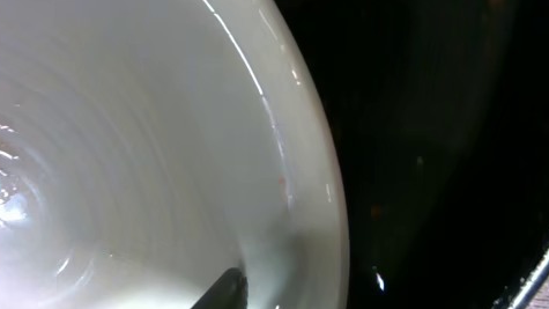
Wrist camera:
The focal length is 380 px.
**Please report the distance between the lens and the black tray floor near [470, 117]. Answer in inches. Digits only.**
3.1

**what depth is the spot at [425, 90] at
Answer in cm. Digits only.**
7.9

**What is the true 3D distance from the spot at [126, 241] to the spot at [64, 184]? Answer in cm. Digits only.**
2.2

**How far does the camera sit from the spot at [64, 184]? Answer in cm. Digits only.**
9.9

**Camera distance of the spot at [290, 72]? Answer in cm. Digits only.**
8.0

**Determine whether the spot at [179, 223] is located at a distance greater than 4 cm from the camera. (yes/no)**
Yes.

